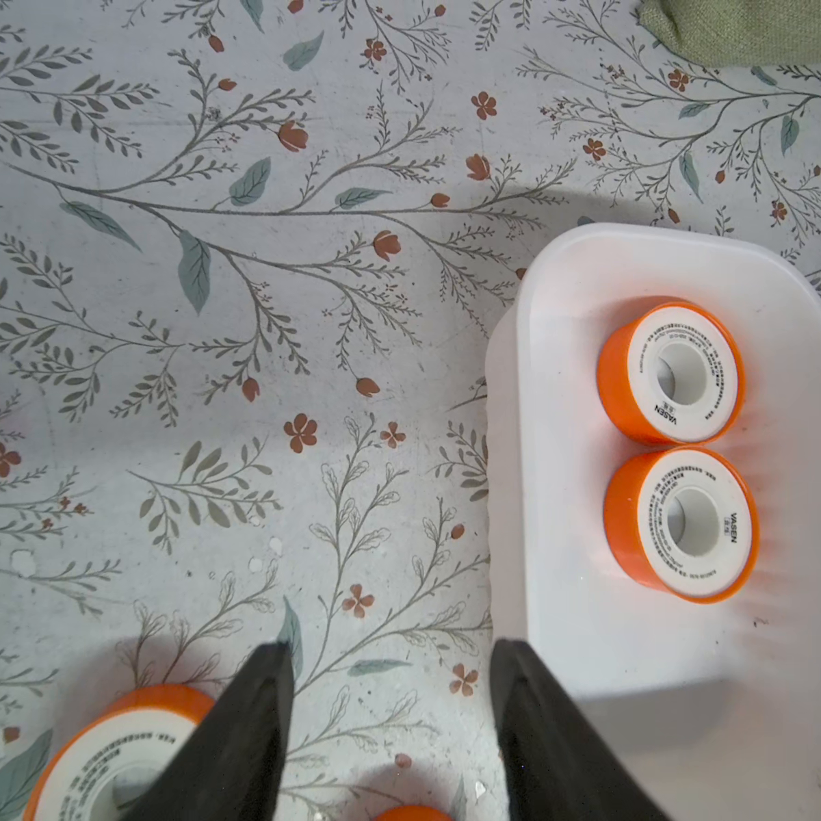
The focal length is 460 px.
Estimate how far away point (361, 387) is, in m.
0.233
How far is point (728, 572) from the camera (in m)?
0.222
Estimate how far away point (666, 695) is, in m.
0.229
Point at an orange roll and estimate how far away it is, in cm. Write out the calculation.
Pixel: (670, 378)
Edges: (611, 419), (732, 340)
Apparent size = sqrt((732 - 611)^2 + (419 - 340)^2) = 145 px
Physical size ≈ 7.4 cm
Distance = focal length * physical size / apparent size = 460 * 7.4 / 145 = 23.5 cm
